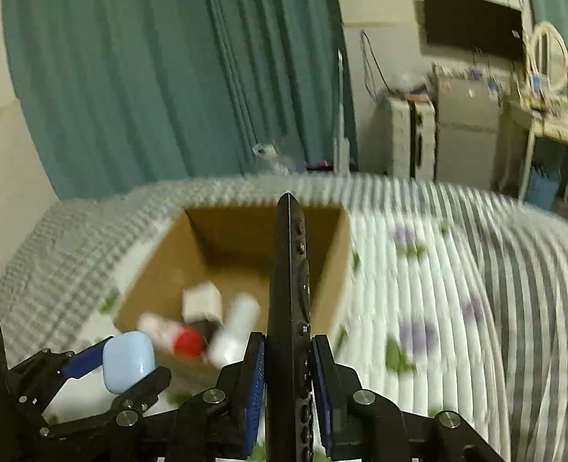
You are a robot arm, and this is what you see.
1. farther from camera: the white bottle at pixel (235, 330) than the long black remote control at pixel (289, 350)?
yep
2. What's the distance to pixel (83, 62) from the camera position? Measure in millimeters. Number only.
866
3. Could you estimate how far the red cap at pixel (188, 342) is from the camera? Measure in millimeters. Number only.
271
4. nearer the camera? pixel (125, 262) or pixel (115, 77)
pixel (125, 262)
5. Quick one: pixel (162, 396) or pixel (466, 60), which is farther out from the camera?
pixel (466, 60)
